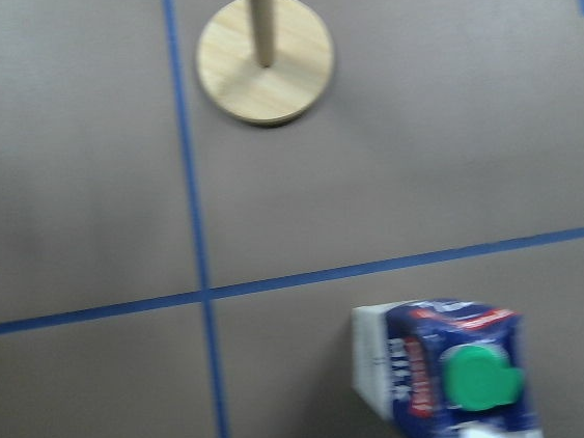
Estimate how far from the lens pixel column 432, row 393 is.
10.2 inches.
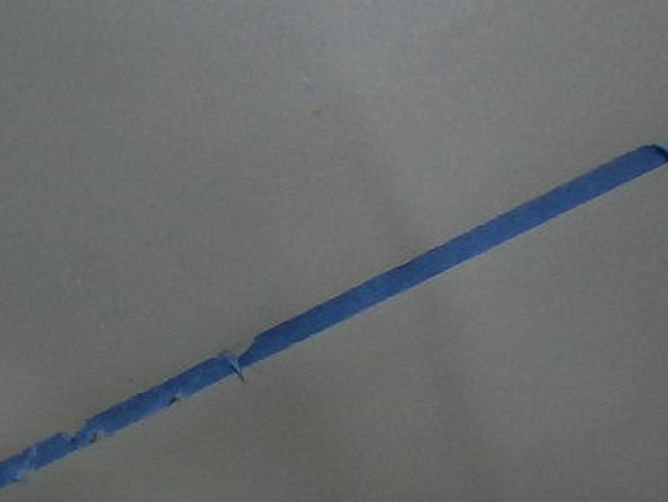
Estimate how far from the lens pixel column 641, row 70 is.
12.3 inches.
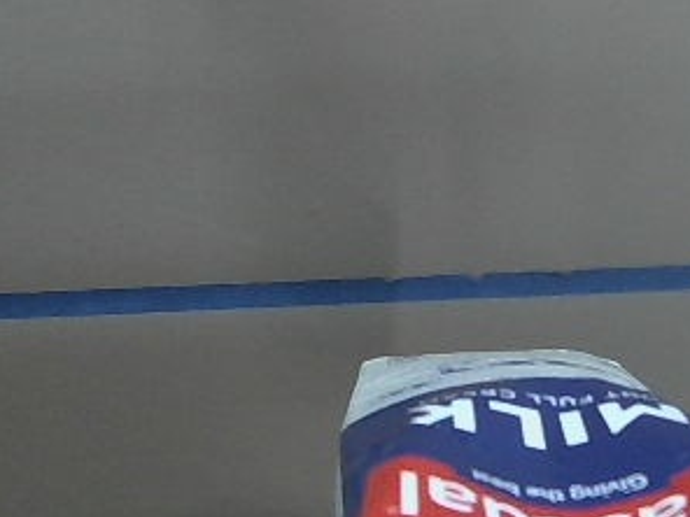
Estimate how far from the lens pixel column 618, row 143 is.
15.9 inches.
